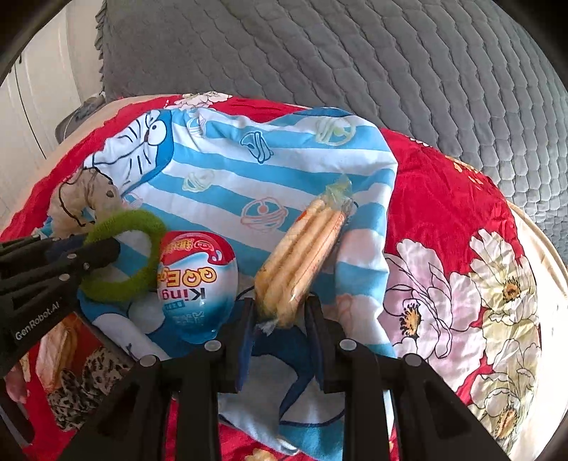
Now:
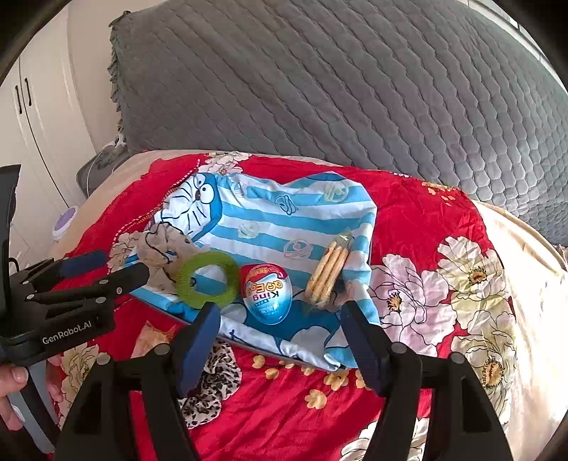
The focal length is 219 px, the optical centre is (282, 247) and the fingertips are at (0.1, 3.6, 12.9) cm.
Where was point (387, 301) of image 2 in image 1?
[401, 319]
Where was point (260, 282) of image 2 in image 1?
[176, 267]
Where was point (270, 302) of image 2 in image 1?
[188, 308]
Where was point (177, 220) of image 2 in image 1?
[113, 166]
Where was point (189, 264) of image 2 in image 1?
[101, 228]
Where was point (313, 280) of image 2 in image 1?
[271, 264]
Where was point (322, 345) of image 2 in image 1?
[276, 406]
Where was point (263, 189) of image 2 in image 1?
[227, 125]
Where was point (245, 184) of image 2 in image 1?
[206, 119]
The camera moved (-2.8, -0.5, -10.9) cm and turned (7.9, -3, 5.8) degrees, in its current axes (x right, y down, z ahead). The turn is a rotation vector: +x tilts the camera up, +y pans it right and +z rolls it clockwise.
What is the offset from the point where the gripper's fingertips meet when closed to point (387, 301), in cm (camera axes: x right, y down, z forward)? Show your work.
Same point in image 1: (401, 319)
Lens distortion: large, but it mostly cancels out here
Without the rotation = (401, 319) rotated by (-7.9, 3, -5.8) degrees = (432, 343)
Parallax in x = 432 − 387 = 45 px
Pixels from centre = 432 − 282 = 150 px
Depth = (focal length × move right − pixels from centre × move ahead) ÷ parallax = (219 × (-2.8) − 150 × (-10.9)) ÷ 45 = (-613.2 − (-1635)) ÷ 45 = 1021.8 ÷ 45 = 22.7 cm
Right of the camera ≈ 12.2 cm
Down from the camera ≈ 6.2 cm
From the fingertips = (right, down, depth) − fingertips = (12.2, 6.2, 22.7) − (0.1, 3.6, 12.9) = (12.1, 2.6, 9.8) cm
Is that point where the fingertips would close? no
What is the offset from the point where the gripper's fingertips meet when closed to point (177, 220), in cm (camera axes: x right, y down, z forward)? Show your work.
Same point in image 1: (113, 166)
Lens distortion: too large to triangulate
Depth ≈ 30.9 cm
Right of the camera ≈ -16.2 cm
Down from the camera ≈ -4.3 cm
From the fingertips = (right, down, depth) − fingertips = (-16.2, -4.3, 30.9) − (0.1, 3.6, 12.9) = (-16.3, -7.9, 18.0) cm
Is that point where the fingertips would close? no
